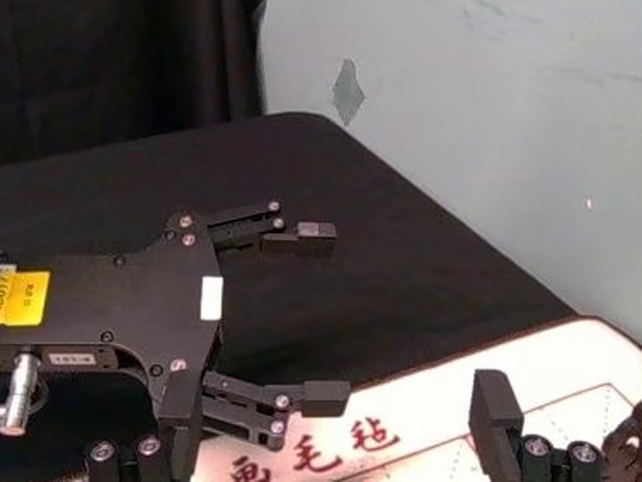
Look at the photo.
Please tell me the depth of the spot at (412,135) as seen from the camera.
around 609 millimetres

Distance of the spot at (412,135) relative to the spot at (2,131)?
around 519 millimetres

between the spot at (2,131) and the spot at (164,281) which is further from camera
the spot at (2,131)

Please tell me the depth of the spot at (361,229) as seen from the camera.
around 558 millimetres

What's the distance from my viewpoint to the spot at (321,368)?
around 431 millimetres

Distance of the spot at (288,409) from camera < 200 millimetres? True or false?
false

